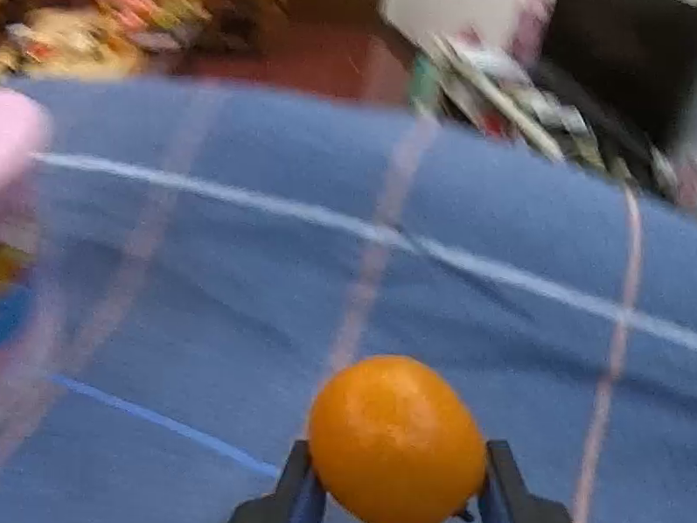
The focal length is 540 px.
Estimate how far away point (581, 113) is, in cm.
154.6
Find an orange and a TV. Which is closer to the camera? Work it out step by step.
Orange: at (393, 440), depth ≈ 10.0 cm
TV: at (636, 49), depth ≈ 130.8 cm
Compare the depths: 10.0 < 130.8
Closer: orange
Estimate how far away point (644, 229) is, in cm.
19.7
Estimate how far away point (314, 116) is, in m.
0.206
